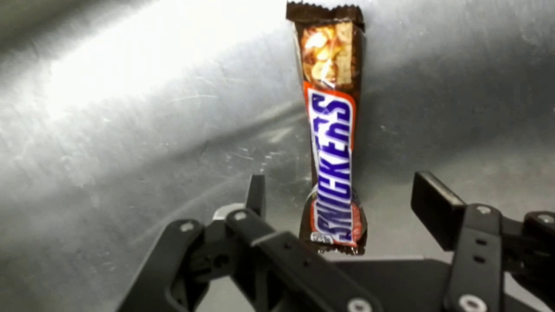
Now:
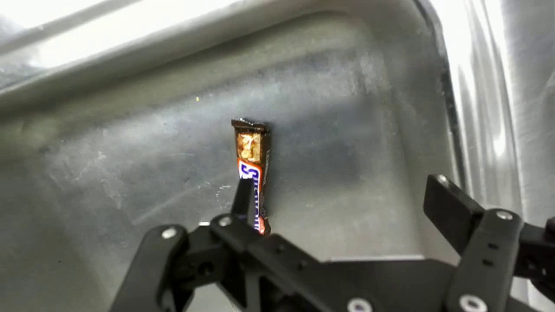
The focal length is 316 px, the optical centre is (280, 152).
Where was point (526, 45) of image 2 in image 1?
out of view
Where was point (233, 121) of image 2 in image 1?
[290, 8]
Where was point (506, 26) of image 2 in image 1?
out of view
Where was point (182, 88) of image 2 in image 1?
out of view
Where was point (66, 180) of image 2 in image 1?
[4, 161]
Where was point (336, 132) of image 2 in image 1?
[508, 16]
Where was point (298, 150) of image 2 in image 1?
[422, 65]
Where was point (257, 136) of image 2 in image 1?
[346, 29]
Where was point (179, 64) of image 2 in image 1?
out of view
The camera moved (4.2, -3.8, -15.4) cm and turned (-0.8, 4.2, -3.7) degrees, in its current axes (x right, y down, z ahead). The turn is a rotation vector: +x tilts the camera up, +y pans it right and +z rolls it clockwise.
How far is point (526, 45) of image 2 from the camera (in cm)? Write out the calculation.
Same point in image 1: out of view, so can't triangulate
Depth ≈ 14.9 cm
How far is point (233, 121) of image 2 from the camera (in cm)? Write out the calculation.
Same point in image 1: (290, 8)
Lens distortion: small
With the camera's turn undone = (290, 8) rotated by (0.8, -4.2, 3.7) degrees = (276, 3)
Shift in y = 3 - 121 = -118 px
Pixels from centre = 3 - 152 = -149 px
Depth = (focal length * move down - pixels from centre * move ahead) / shift = (316 * (-3.8) - (-149) * (-15.4)) / (-118) = (-1200.8 - 2294.6) / (-118) = -3495.4 / (-118) = 29.6 cm
